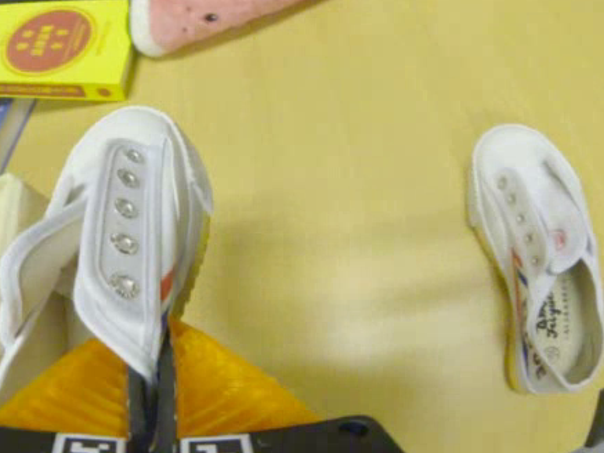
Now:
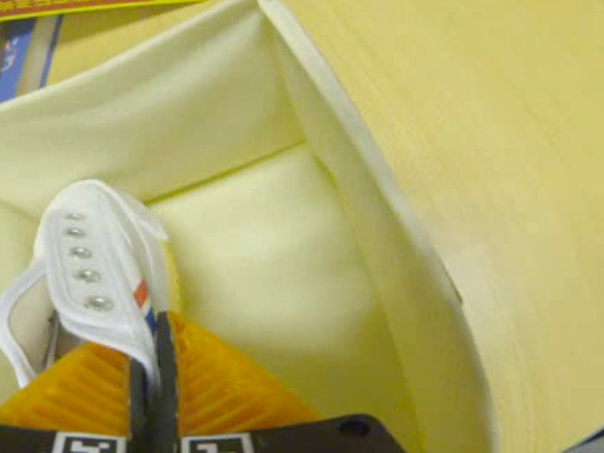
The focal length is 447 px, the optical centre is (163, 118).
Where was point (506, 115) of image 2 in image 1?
[264, 245]
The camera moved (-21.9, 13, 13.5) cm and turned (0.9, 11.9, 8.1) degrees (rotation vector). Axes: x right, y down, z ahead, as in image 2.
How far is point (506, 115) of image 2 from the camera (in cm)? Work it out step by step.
Match in image 1: (264, 245)
Lens distortion: too large to triangulate
Depth ≈ 25.1 cm
